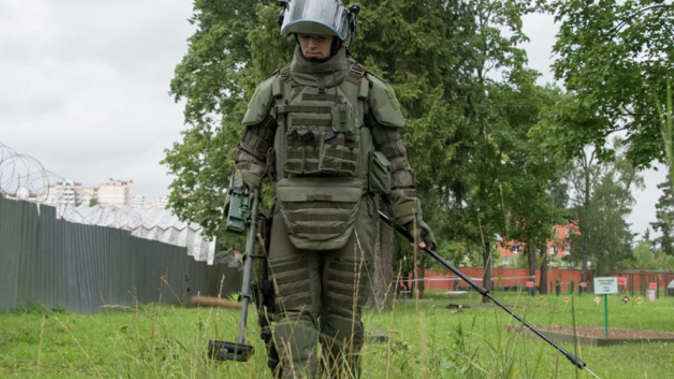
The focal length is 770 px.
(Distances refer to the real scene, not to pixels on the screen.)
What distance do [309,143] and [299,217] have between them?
382mm

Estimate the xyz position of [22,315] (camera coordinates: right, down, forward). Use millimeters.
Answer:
(-4211, 1692, 10397)

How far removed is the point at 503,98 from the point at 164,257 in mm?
13473

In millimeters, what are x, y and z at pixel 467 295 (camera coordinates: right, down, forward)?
(7136, 5755, 41532)

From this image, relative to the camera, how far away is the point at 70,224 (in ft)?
42.2

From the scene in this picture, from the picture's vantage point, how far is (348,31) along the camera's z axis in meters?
4.12

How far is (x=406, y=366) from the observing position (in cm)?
360

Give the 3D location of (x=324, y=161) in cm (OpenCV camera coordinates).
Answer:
(-6, -14, 382)

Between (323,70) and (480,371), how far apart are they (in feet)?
6.00

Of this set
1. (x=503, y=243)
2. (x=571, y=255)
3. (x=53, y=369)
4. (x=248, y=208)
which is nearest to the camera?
(x=503, y=243)

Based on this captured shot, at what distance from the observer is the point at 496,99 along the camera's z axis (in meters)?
25.1

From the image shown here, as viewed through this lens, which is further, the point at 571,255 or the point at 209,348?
the point at 571,255

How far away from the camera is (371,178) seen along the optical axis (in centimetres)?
404

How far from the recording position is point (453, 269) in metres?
3.98

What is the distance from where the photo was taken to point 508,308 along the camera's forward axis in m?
3.23

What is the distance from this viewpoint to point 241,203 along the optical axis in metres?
3.94

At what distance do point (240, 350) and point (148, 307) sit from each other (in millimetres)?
7550

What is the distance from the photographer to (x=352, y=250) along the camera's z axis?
3908 mm

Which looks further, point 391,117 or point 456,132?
point 456,132

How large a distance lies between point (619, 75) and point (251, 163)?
11.2m

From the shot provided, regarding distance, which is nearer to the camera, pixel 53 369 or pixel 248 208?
pixel 248 208

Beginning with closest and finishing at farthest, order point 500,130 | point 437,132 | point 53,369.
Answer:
1. point 53,369
2. point 437,132
3. point 500,130

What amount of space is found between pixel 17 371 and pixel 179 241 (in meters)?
31.4
